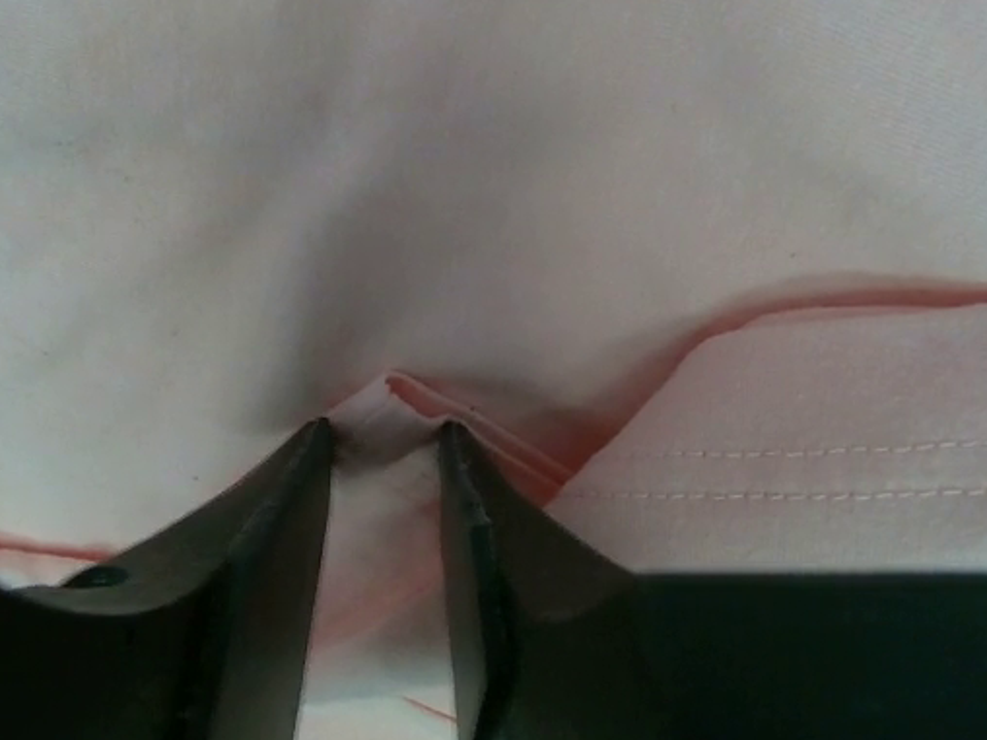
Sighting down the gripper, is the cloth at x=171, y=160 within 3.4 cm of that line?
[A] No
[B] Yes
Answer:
A
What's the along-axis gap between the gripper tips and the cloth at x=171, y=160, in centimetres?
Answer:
2.0 cm.
